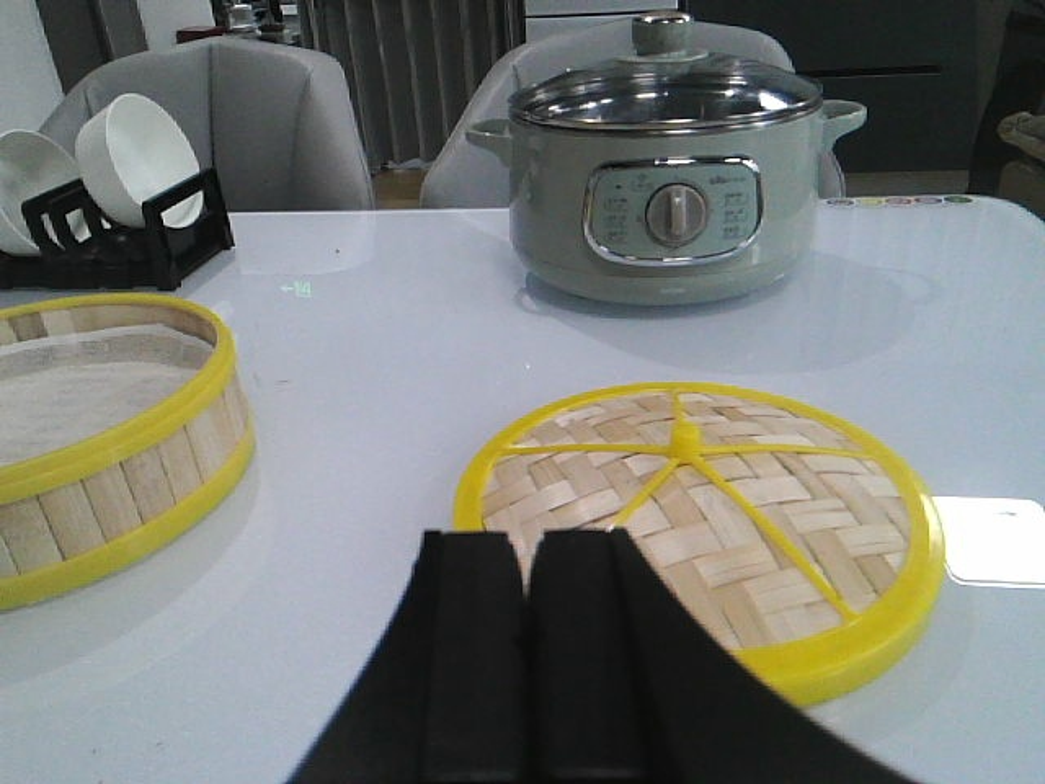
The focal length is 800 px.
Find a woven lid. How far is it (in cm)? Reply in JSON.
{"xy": [786, 526], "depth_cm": 33.5}
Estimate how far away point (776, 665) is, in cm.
28.2
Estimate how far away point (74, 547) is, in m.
0.366
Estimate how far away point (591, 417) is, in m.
0.429
